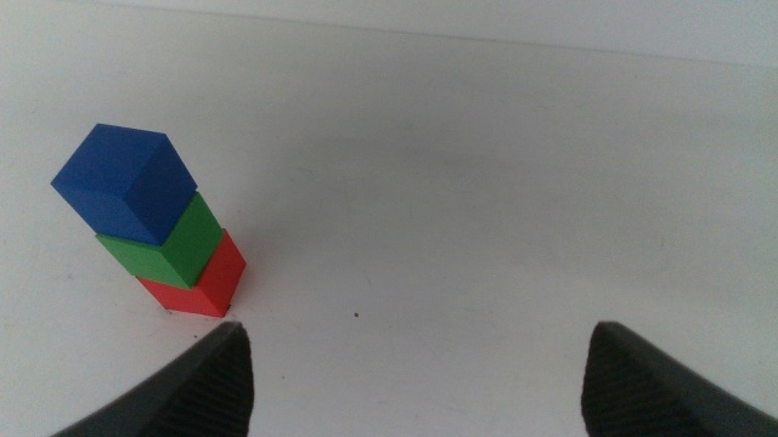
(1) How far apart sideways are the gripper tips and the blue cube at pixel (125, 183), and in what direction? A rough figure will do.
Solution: 0.15 m to the left
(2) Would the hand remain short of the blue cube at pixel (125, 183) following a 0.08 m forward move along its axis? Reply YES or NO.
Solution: YES
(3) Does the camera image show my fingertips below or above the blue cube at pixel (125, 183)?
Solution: below
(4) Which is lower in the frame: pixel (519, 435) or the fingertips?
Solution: pixel (519, 435)
